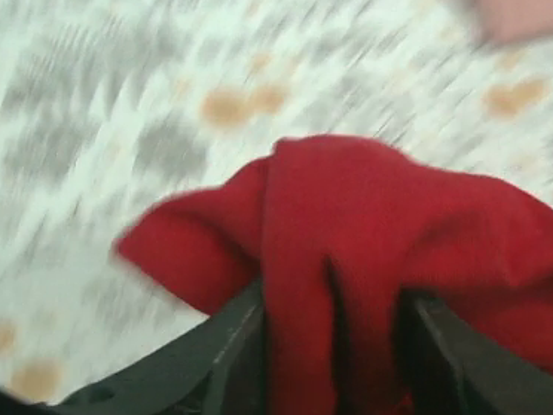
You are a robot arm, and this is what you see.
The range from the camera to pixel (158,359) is 9.3 centimetres.
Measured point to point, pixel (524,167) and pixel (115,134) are 36.6 centimetres apart.
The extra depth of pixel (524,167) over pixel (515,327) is 36.9 centimetres.
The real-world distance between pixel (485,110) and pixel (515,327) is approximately 43.5 centimetres.
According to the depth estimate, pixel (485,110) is 55.2 centimetres from the camera.
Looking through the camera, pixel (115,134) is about 49.7 centimetres away.
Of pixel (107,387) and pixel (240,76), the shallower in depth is pixel (107,387).
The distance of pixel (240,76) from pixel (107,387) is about 47.7 centimetres.
